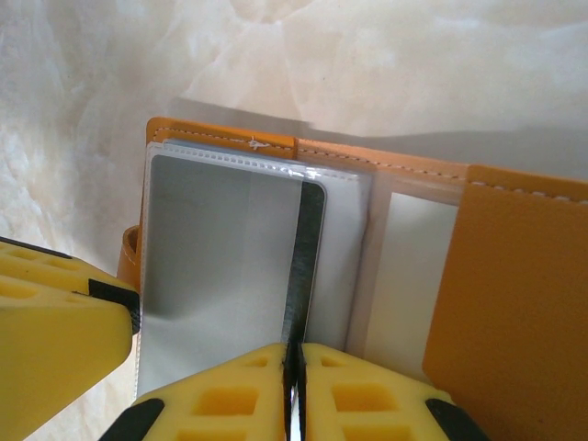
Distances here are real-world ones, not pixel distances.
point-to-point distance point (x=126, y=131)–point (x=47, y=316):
3.6 inches
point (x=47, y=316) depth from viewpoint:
3.2 inches
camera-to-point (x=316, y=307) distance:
3.4 inches
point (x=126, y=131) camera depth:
5.8 inches
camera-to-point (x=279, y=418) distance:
2.5 inches
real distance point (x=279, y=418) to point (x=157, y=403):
0.8 inches
